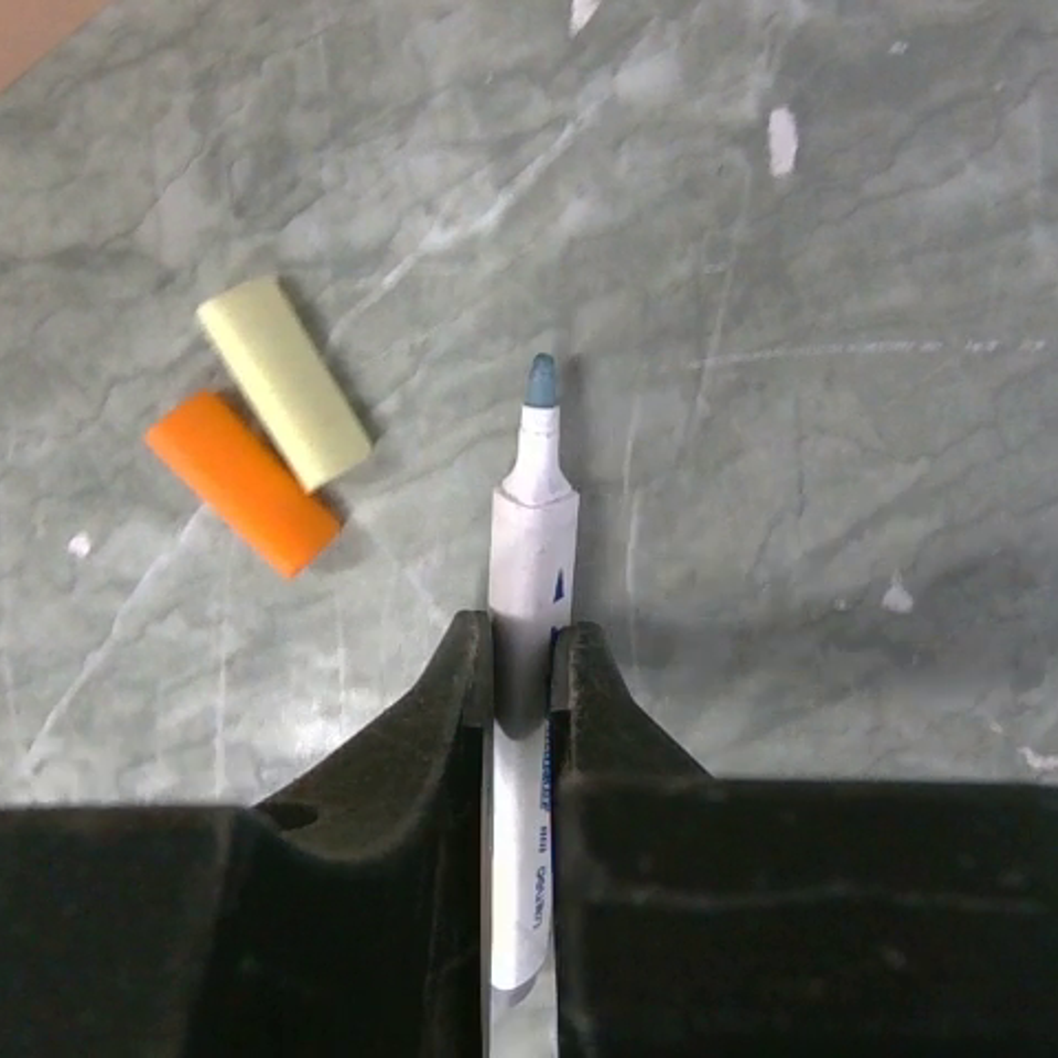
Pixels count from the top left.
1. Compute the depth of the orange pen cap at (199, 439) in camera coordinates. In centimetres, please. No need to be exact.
about 14 cm
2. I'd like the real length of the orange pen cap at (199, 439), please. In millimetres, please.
about 30 mm
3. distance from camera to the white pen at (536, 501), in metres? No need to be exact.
about 0.14 m
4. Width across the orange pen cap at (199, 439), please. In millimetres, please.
about 12 mm
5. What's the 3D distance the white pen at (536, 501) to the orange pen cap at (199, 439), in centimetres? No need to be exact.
about 5 cm
